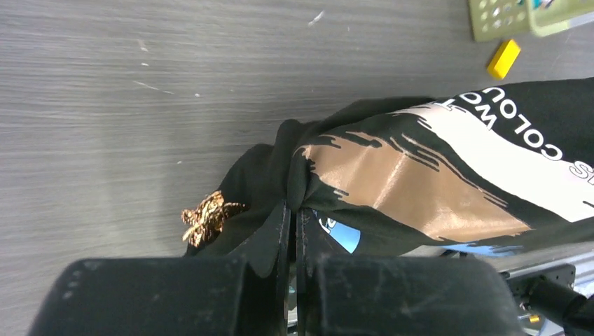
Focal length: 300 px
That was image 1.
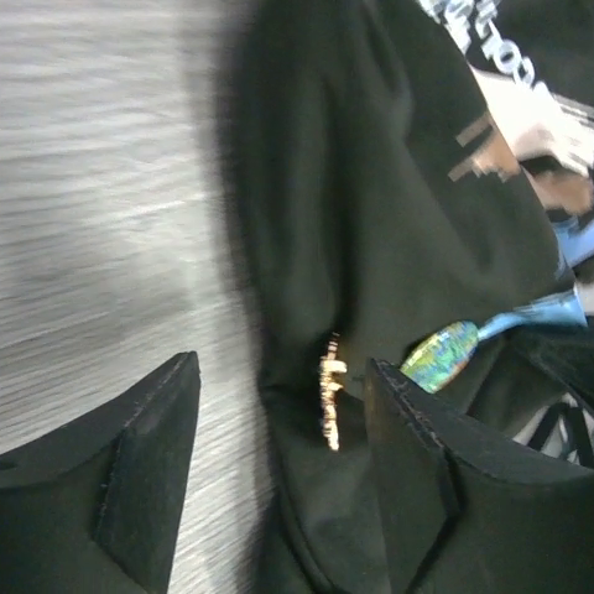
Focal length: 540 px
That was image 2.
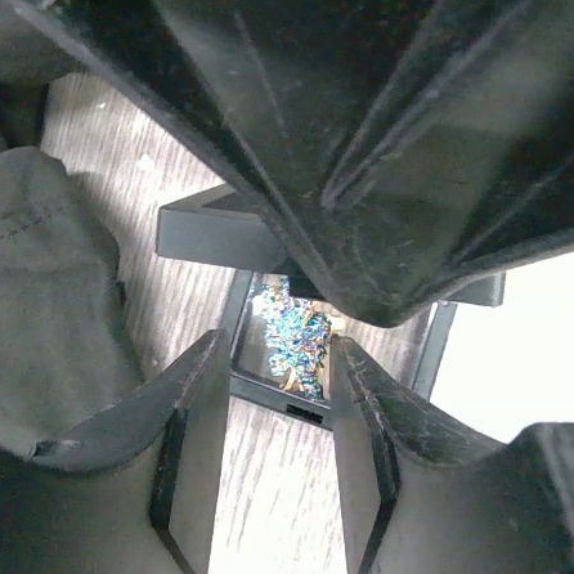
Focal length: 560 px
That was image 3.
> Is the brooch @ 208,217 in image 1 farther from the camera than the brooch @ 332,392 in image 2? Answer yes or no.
no
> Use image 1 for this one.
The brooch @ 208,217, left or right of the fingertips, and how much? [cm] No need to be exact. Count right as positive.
-4
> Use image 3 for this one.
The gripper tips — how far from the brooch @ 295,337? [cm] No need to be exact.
3
